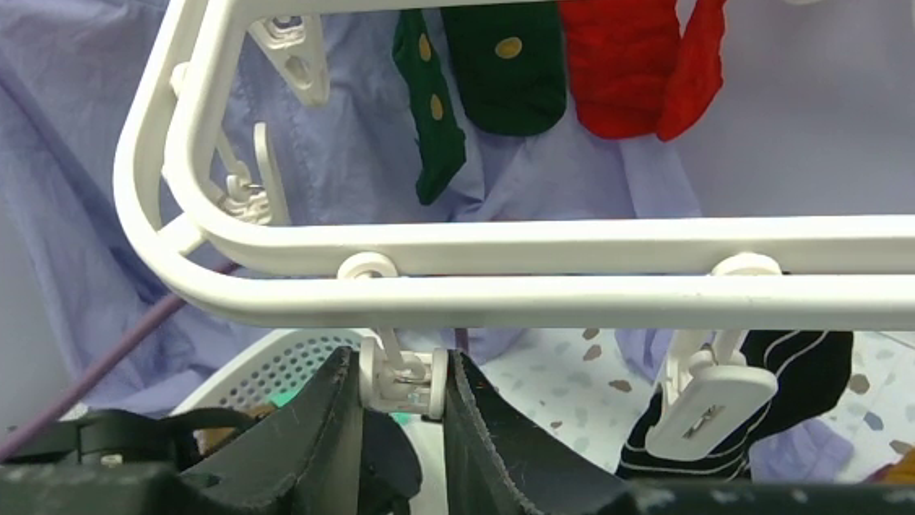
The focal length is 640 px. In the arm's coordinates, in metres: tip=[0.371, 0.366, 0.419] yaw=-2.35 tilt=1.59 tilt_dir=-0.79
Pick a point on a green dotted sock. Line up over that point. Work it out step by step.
Green dotted sock: pixel (501, 17)
Spot straight below the gripper: (401, 363)
Gap right in the picture ~ 0.046 m
Gap up in the picture ~ 0.329 m
Picture right, in the arm's axes = (cos(yaw), sin(yaw)) = (cos(-2.35), sin(-2.35)) = (-0.703, -0.711)
Picture up, in the arm's axes = (-sin(yaw), cos(yaw)) = (0.711, -0.703)
Move = gap right * picture right + gap up * picture up = 0.046 * (-0.703, -0.711) + 0.329 * (0.711, -0.703) = (0.202, -0.264) m
Target = tip + move = (0.371, 0.366) + (0.202, -0.264) = (0.573, 0.102) m
Length of the move = sqrt(0.202**2 + (-0.264)**2) = 0.332 m
Lined up already (within 0.02 m)? 0.332 >= 0.02, so no
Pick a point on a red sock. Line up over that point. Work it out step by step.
Red sock: pixel (633, 33)
Spot straight below the gripper: (401, 363)
Gap right in the picture ~ 0.131 m
Gap up in the picture ~ 0.327 m
Picture right, in the arm's axes = (cos(yaw), sin(yaw)) = (cos(-2.35), sin(-2.35)) = (-0.703, -0.711)
Picture up, in the arm's axes = (-sin(yaw), cos(yaw)) = (0.711, -0.703)
Move = gap right * picture right + gap up * picture up = 0.131 * (-0.703, -0.711) + 0.327 * (0.711, -0.703) = (0.140, -0.323) m
Target = tip + move = (0.371, 0.366) + (0.140, -0.323) = (0.511, 0.043) m
Length of the move = sqrt(0.140**2 + (-0.323)**2) = 0.352 m
Lined up already (within 0.02 m)? 0.352 >= 0.02, so no
